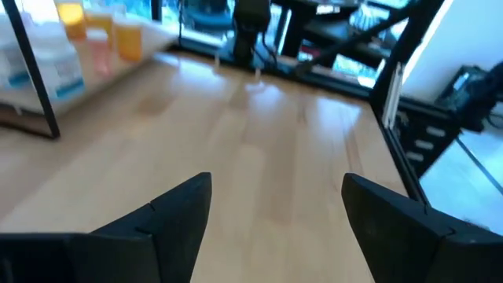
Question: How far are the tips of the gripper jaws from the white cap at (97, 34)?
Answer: ~39.9 cm

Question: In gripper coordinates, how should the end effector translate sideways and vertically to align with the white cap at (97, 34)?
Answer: 24.2 cm left, 8.1 cm up

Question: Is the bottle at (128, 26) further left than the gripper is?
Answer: yes

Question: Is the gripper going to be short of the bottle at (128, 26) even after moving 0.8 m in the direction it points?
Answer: no

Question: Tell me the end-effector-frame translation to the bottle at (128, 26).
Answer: 22.0 cm left, 9.7 cm up, 36.5 cm forward

